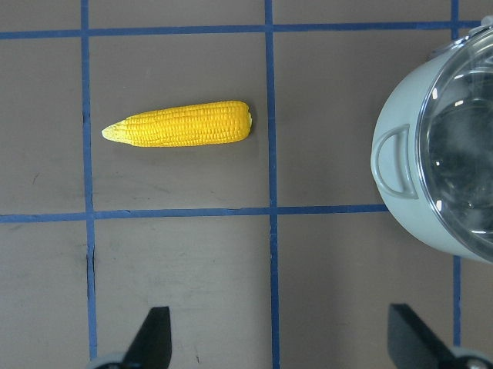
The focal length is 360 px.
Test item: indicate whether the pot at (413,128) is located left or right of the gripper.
From what I can see, right.
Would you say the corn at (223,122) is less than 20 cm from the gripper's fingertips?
no
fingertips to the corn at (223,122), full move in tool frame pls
You'd move 4.2 cm left, 10.4 cm up and 27.0 cm forward.
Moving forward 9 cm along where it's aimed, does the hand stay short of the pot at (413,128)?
yes
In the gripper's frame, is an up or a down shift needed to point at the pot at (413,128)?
To aim directly at the pot at (413,128), the end effector must shift, in its own frame, up.
